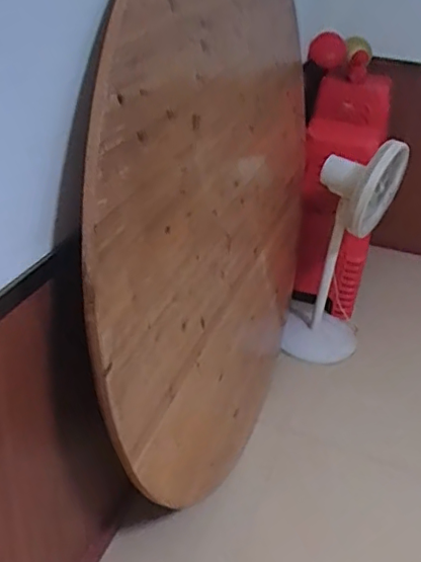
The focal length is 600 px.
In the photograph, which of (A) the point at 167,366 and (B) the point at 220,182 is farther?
(B) the point at 220,182

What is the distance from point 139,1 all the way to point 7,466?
0.833 m

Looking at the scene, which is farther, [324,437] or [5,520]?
[324,437]

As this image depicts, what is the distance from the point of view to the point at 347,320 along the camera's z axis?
7.995 ft

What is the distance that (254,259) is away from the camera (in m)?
1.716

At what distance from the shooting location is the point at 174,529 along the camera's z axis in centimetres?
160.2

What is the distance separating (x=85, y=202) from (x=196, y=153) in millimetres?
443

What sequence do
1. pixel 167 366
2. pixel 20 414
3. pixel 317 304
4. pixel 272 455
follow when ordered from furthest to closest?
pixel 317 304
pixel 272 455
pixel 167 366
pixel 20 414

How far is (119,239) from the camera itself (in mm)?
973

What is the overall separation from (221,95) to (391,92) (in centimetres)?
155.6

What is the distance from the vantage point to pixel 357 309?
8.546 ft

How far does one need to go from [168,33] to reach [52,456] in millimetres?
858

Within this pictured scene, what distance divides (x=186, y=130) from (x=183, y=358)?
48.3 centimetres

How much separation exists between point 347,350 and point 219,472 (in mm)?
847

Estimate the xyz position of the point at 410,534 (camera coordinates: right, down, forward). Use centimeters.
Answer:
(61.6, 78.0, 182.8)

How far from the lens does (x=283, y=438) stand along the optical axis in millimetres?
1930

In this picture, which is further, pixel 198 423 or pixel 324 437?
pixel 324 437

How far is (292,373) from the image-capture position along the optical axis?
2108 millimetres

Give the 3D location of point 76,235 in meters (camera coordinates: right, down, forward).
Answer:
(-0.218, -0.074, 0.972)

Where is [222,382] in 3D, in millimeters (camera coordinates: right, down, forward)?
(30, 265, 1560)

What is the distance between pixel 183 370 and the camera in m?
1.317

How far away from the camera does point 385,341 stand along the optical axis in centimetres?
239.8

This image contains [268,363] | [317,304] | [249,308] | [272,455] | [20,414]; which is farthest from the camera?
[317,304]
